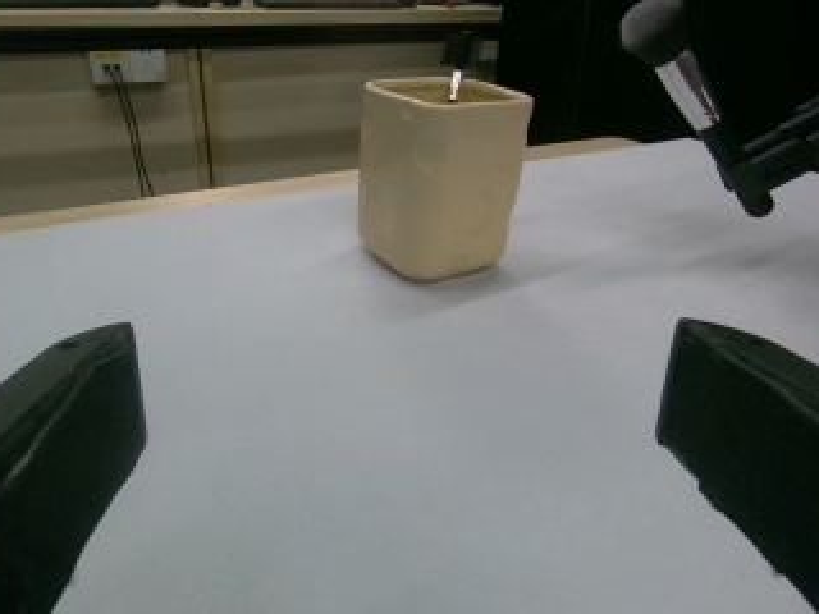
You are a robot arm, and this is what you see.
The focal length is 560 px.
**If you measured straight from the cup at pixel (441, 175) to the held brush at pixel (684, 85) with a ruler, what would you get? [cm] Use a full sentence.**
A string stretched from the cup at pixel (441, 175) to the held brush at pixel (684, 85) would measure 17.4 cm.

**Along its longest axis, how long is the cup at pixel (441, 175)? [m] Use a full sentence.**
The overall length of the cup at pixel (441, 175) works out to 0.138 m.

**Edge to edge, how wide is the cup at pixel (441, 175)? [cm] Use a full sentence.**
The estimated width of the cup at pixel (441, 175) is 9.7 cm.

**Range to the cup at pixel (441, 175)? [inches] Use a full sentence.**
The z-distance from the camera to the cup at pixel (441, 175) is 12.1 in.

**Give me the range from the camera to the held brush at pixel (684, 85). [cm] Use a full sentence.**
The estimated depth of the held brush at pixel (684, 85) from the camera is 34.2 cm.

